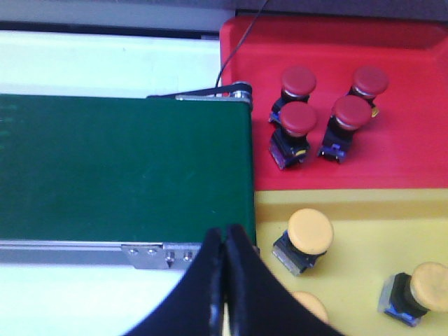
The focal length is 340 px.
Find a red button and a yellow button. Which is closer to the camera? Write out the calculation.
Red button: pixel (297, 78), depth: about 36.4 cm
Yellow button: pixel (310, 229), depth: about 28.0 cm
Compare the depths: 28.0 < 36.4
Closer to the camera: yellow button
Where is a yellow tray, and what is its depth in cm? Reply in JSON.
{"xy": [389, 231], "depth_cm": 36.3}
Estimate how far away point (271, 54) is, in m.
0.491
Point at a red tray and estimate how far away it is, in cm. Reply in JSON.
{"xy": [397, 152], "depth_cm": 41.4}
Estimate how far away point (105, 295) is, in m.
0.324
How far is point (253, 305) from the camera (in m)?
0.070
